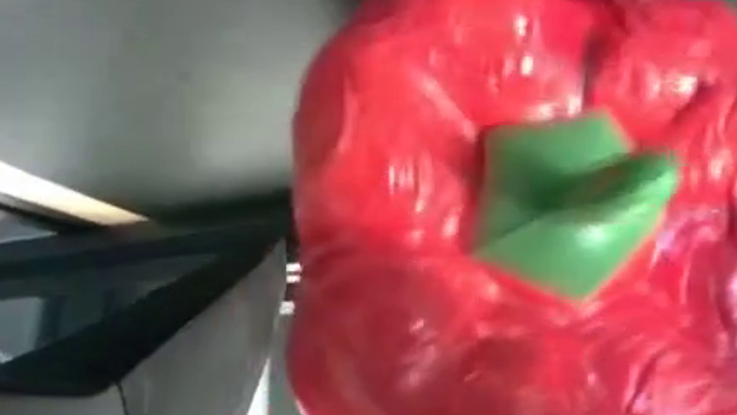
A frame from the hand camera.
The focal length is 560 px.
the point at (383, 307) → the point at (557, 114) length (mm) = 33
the point at (383, 307) observed depth (mm) = 70
the point at (605, 102) depth (from camera) (mm) = 67
the point at (412, 287) camera distance (mm) = 69
the point at (605, 102) distance from the point at (569, 50) (mm) = 8
